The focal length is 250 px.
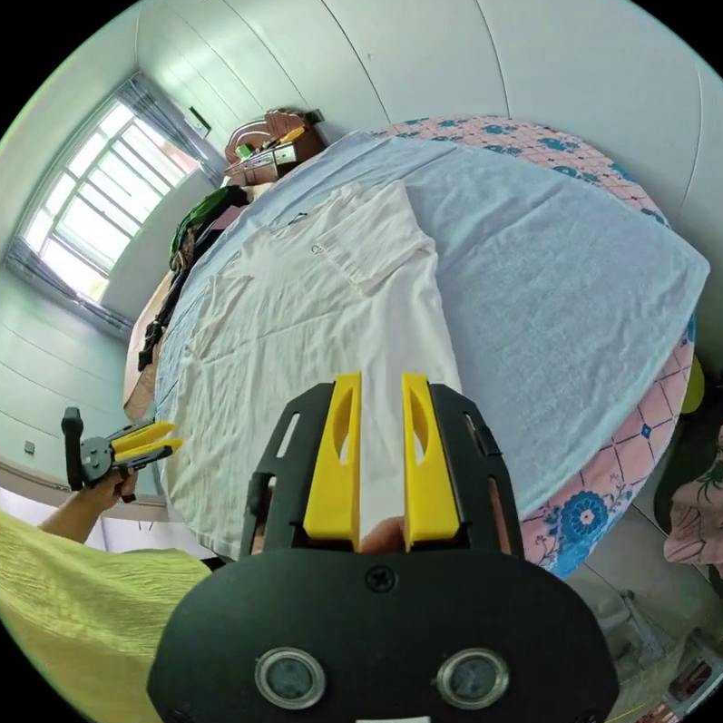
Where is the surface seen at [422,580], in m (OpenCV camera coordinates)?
(0.012, 0.045, 0.039)

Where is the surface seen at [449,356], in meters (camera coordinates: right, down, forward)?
(0.096, -0.006, 0.269)

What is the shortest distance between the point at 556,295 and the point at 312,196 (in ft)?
2.25

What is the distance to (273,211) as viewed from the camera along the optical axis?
29.40 inches

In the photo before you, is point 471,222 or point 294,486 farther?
point 471,222

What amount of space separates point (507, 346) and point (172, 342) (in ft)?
2.96

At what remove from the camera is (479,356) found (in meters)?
0.26

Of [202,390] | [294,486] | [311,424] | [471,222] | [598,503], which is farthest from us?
[202,390]

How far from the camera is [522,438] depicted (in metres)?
0.21

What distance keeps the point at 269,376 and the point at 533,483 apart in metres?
0.38

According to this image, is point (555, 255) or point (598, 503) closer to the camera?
point (598, 503)

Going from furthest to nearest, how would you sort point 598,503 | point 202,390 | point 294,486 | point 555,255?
point 202,390
point 555,255
point 598,503
point 294,486

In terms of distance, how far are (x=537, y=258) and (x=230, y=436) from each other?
0.54 meters

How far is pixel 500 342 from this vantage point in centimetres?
25.9

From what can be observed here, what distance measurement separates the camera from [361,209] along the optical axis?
1.584ft

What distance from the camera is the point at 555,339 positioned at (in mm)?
231

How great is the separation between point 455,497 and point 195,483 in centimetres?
51.3

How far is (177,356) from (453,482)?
81.6 cm

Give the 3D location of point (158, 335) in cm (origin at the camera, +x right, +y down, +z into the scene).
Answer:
(-158.0, -24.3, 163.6)

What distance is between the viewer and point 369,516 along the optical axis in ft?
0.80

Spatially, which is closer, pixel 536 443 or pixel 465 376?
pixel 536 443

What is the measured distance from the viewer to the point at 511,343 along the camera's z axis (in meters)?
0.25

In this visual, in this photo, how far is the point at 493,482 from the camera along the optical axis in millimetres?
66
